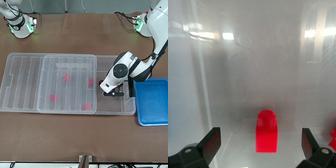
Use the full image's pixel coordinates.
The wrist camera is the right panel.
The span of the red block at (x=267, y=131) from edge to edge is 3 cm.
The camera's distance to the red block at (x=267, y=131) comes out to 19 cm.
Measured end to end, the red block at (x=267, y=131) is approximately 6 cm.
